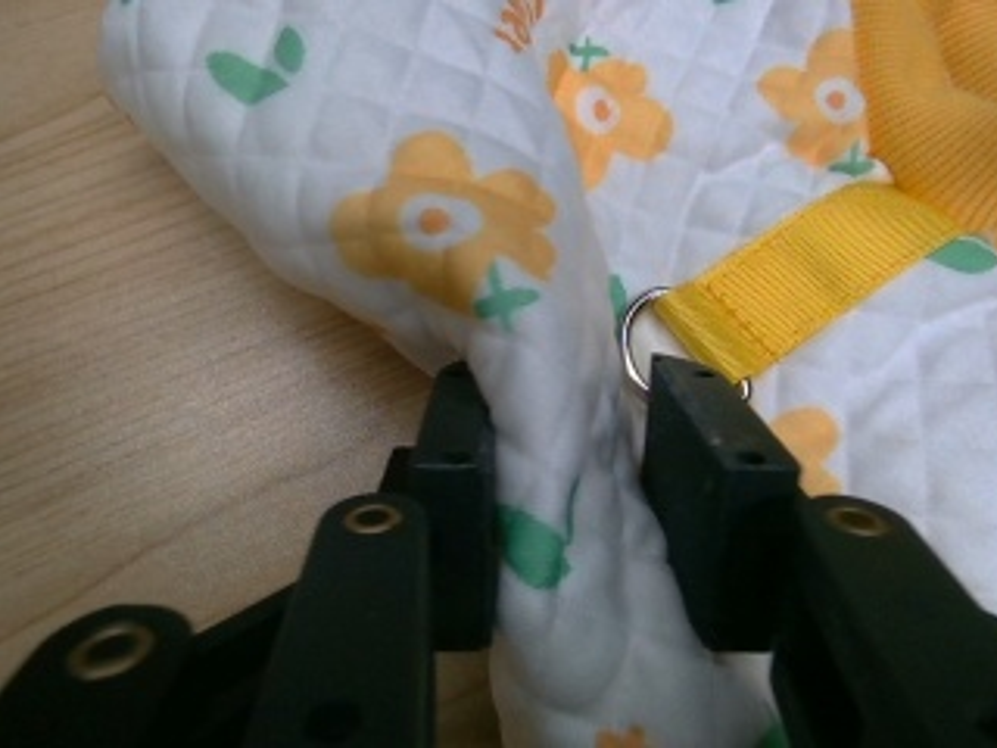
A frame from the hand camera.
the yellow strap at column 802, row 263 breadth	1.9 cm
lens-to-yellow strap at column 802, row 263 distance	11.9 cm
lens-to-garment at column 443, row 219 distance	8.1 cm
